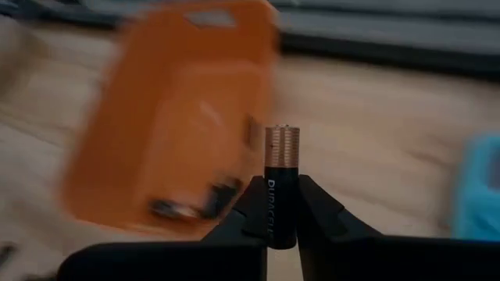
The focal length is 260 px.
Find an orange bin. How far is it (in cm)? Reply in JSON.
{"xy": [170, 140], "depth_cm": 27.2}
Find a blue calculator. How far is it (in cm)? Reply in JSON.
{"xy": [476, 219], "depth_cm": 16.6}
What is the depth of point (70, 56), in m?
0.379
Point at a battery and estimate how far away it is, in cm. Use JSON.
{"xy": [282, 133], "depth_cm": 9.7}
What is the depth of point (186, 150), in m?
0.263
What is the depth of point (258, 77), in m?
0.278
